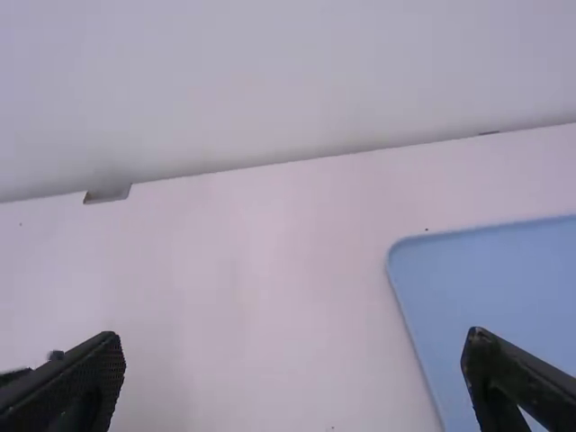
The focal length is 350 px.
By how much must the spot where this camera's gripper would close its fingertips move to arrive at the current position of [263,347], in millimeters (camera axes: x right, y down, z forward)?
(-25, 84, 233)

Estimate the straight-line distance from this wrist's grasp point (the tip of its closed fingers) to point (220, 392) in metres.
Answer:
0.246

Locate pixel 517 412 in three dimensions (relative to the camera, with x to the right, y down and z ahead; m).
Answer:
(0.053, 0.044, 0.080)

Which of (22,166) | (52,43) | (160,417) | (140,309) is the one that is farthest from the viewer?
(22,166)

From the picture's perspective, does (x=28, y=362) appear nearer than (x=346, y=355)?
No

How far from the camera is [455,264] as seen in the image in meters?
0.368

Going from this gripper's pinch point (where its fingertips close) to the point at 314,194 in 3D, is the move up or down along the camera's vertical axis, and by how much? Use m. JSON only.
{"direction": "up", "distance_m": 0.068}

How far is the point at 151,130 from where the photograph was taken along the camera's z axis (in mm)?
486

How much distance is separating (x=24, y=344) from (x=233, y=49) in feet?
1.285

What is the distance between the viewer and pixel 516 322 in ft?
1.046

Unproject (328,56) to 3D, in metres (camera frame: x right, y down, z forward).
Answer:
(0.048, -0.204, 0.437)

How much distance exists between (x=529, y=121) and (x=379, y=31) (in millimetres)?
290

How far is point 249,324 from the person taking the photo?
0.345 metres

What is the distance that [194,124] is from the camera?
19.14 inches

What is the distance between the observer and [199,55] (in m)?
0.422

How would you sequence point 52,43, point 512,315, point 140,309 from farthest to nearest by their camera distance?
point 52,43 → point 140,309 → point 512,315

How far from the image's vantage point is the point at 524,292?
0.339 m

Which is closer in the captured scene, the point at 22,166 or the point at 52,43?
the point at 52,43

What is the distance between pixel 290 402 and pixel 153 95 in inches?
15.45

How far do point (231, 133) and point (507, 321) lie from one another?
1.304 feet

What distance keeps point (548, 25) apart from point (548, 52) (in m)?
0.038

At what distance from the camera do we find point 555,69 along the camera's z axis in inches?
18.84

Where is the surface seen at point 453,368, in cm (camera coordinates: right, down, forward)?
(13.9, 12.6, 29.7)

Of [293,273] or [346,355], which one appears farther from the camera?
[293,273]

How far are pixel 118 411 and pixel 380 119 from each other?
0.465 meters

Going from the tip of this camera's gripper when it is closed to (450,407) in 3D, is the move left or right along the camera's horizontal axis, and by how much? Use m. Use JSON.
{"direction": "right", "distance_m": 0.127}

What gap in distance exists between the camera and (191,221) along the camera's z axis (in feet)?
1.483
